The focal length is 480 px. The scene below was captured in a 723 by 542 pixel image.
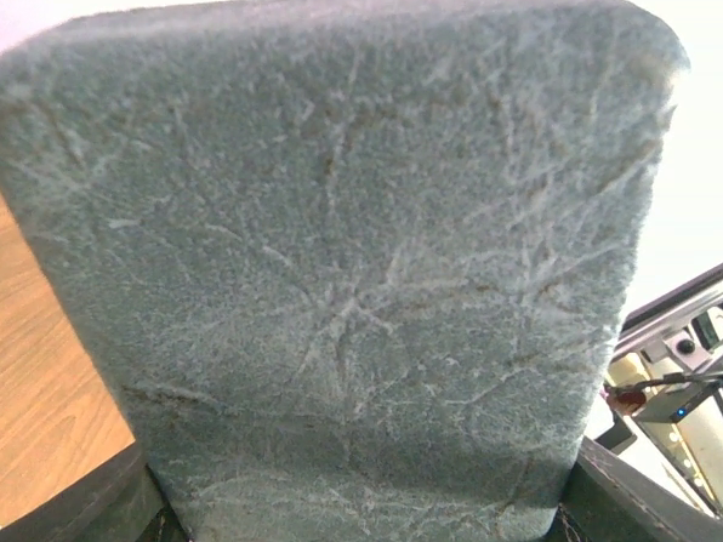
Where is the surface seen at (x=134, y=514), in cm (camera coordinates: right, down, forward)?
(-3.5, 3.8, 7.2)

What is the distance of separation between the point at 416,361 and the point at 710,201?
82.4 centimetres

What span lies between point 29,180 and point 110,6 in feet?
2.105

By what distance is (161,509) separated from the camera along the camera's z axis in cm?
8.1

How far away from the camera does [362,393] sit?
65 mm

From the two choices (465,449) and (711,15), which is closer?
(465,449)

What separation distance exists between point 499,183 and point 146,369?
5.0 cm

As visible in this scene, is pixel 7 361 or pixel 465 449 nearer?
pixel 465 449

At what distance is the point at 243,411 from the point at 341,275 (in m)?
0.026

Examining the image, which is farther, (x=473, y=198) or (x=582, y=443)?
(x=582, y=443)

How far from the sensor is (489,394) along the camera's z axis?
65 millimetres

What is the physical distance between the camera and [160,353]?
0.062m

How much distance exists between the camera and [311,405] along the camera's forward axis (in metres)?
0.066

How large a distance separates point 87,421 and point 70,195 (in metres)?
0.470

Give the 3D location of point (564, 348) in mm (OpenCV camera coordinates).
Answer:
(26, 10, 61)

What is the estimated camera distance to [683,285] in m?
0.760

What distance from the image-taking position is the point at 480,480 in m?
0.074

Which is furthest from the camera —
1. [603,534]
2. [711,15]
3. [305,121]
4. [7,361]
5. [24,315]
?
[711,15]

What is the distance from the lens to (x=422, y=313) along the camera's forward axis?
2.30 inches

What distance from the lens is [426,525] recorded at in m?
0.080

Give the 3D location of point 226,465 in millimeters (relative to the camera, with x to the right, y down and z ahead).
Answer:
(-21, 30, 72)

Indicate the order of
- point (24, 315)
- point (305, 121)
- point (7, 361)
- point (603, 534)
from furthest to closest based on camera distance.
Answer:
point (24, 315) > point (7, 361) > point (603, 534) > point (305, 121)

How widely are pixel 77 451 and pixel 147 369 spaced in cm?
43.5
